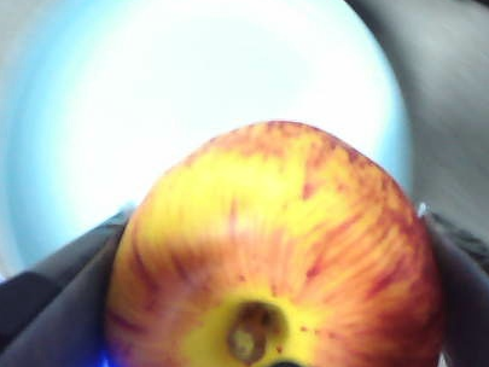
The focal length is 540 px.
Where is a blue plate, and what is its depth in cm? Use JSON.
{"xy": [184, 40], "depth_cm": 27.9}
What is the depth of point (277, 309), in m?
0.093
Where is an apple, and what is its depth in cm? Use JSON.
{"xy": [277, 248], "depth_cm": 9.0}
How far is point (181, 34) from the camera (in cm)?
28.0
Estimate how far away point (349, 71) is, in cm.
24.8
